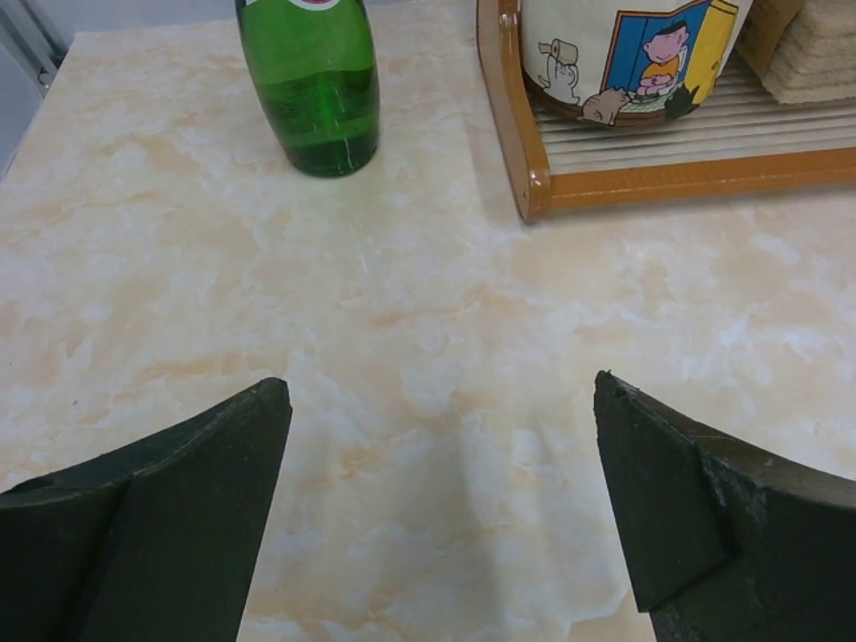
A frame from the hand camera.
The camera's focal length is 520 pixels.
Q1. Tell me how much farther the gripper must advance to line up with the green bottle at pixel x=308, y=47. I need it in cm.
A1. Roughly 17.8 cm.

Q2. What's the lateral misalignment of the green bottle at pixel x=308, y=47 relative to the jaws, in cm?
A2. 6.3 cm left.

